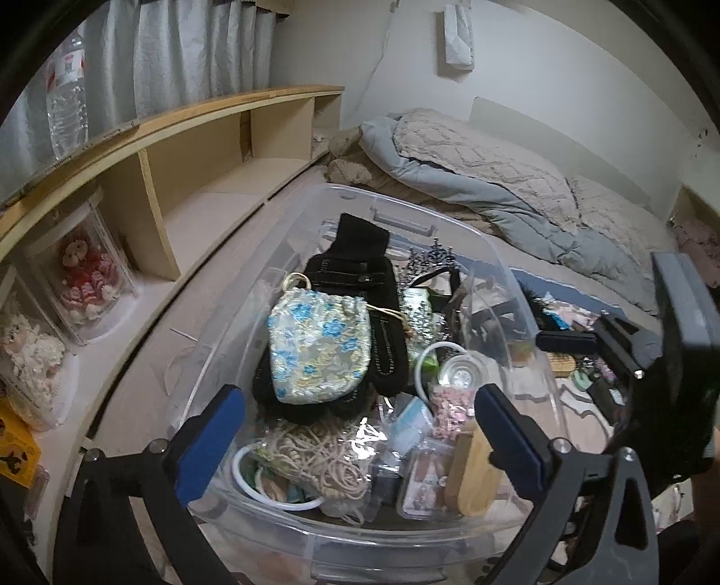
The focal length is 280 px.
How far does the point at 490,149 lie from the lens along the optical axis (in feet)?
2.406

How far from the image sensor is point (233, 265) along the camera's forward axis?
1.673 ft

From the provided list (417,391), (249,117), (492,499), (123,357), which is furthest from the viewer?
(249,117)

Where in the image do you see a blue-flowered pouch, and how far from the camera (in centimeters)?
(315, 347), 22.4 centimeters

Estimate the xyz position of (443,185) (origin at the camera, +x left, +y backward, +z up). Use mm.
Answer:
(-250, -715, 357)

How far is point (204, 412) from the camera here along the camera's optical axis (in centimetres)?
8.4

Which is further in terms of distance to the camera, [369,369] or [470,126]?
[470,126]

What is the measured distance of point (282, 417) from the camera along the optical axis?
0.657 ft

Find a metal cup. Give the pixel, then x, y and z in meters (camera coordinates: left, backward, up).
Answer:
(459, 374), at (-0.113, -0.285, -0.072)

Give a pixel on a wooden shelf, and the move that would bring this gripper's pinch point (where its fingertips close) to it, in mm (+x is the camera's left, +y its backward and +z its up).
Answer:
(189, 149), offset (474, -449, 487)

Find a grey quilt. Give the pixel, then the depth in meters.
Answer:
(495,189), 0.698 meters

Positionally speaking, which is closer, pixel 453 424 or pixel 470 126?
pixel 453 424

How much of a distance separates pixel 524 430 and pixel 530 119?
4.357 feet

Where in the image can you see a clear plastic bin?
[450, 230]

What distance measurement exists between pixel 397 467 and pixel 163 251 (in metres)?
0.455

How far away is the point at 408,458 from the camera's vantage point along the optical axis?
21.4 cm

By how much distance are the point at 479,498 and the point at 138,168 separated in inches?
21.65

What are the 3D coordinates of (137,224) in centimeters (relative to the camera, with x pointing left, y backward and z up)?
(36.4, -33.5, 14.0)

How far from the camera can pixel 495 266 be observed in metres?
0.317

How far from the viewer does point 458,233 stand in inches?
14.42

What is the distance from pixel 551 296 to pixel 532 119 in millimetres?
867

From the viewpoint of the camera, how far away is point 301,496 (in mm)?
188

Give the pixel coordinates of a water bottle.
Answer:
[68,90]
